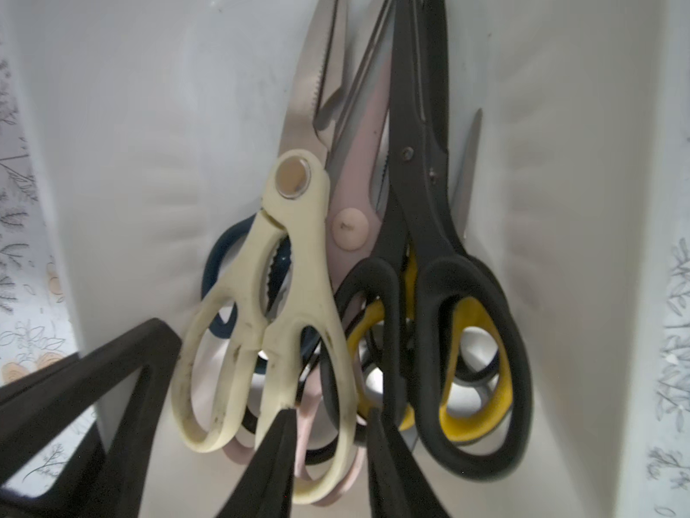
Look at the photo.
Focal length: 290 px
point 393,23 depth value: 11cm.
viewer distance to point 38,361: 19cm.
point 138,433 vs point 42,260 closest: Point 138,433.
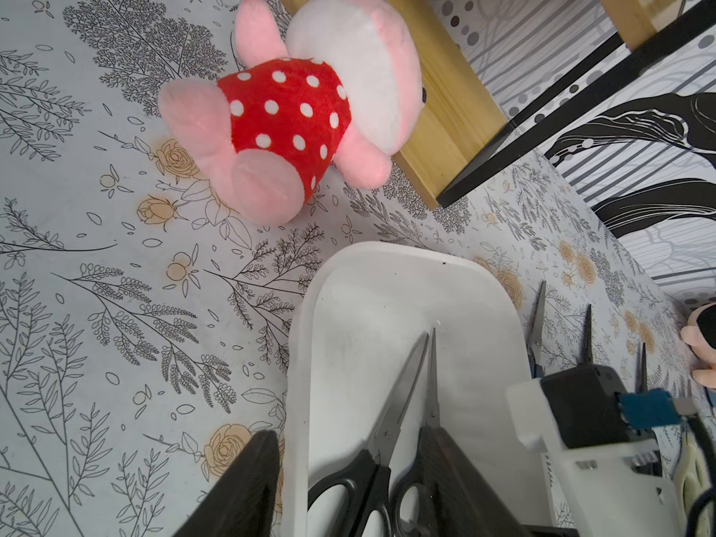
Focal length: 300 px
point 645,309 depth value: 47cm.
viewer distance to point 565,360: 34cm.
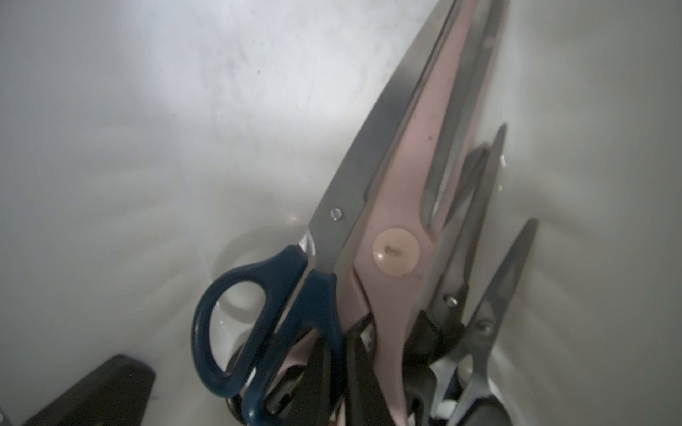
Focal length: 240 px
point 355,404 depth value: 6cm.
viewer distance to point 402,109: 9cm.
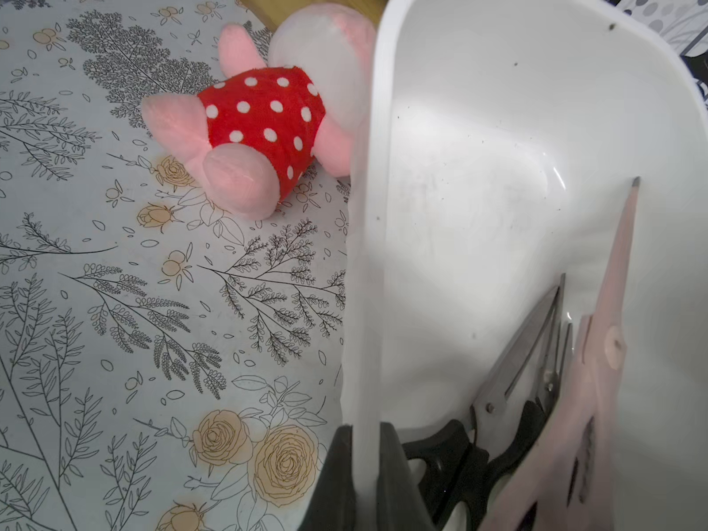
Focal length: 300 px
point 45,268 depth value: 17cm.
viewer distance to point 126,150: 21cm.
